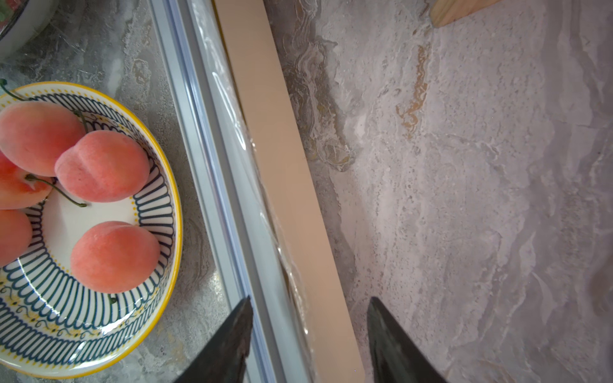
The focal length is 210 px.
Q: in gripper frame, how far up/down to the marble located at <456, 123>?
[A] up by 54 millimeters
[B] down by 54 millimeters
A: A
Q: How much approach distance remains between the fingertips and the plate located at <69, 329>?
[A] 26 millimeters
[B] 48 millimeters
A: B
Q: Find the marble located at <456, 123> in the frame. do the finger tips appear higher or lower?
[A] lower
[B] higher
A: A
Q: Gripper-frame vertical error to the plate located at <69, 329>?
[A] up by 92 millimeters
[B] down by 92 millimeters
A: B
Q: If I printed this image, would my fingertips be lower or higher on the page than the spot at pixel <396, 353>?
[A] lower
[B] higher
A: B
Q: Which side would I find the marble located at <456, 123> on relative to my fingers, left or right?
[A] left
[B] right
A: B
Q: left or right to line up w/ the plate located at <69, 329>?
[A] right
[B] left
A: B
